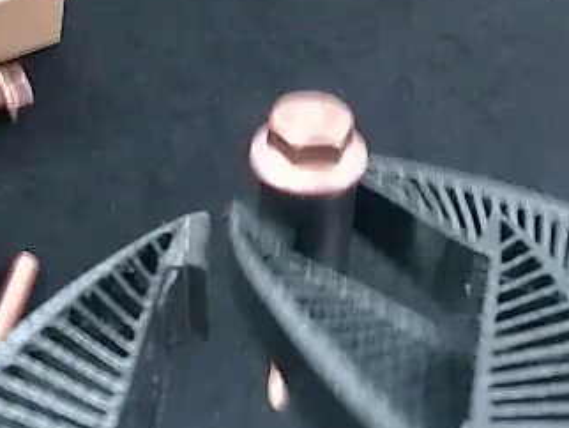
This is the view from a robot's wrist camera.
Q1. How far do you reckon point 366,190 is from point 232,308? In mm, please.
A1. 135 mm

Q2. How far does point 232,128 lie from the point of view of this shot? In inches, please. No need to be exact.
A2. 11 in

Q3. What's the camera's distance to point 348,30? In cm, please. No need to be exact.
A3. 31 cm

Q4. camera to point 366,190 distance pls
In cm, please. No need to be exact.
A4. 14 cm

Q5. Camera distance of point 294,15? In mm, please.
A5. 300 mm

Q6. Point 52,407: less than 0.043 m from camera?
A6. no

